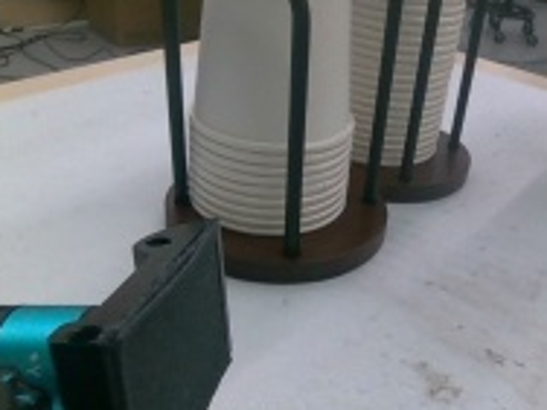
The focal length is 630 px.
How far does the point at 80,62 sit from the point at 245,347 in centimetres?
240.9

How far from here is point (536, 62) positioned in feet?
9.932

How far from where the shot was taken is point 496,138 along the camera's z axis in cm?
44.4

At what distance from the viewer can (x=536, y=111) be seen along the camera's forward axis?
50.2 centimetres

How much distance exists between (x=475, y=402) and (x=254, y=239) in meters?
0.118

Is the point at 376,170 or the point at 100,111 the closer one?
the point at 376,170

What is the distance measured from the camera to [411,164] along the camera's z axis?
0.341m

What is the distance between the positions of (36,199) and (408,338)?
0.638 ft

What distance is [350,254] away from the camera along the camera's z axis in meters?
0.282

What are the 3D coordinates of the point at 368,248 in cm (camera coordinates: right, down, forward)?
(4.4, 2.0, 29.1)

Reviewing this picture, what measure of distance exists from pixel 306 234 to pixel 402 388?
9.2 cm

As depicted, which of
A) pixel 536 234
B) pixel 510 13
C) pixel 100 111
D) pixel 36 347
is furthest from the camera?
pixel 510 13

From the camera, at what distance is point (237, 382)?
0.225m

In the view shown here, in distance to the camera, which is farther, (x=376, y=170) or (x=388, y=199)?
(x=388, y=199)

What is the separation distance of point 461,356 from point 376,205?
104 millimetres

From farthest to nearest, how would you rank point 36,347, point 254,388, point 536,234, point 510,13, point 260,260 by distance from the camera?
point 510,13 → point 536,234 → point 260,260 → point 254,388 → point 36,347

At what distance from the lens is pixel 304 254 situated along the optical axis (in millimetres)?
277

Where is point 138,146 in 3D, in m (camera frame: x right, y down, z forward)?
(-0.076, -0.033, 0.389)

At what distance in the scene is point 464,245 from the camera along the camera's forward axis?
0.313 meters

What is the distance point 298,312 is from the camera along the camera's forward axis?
0.260 metres

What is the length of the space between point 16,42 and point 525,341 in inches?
104.96

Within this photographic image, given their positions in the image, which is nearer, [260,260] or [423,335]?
[423,335]

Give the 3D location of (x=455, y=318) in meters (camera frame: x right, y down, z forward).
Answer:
(0.078, 0.049, 0.260)
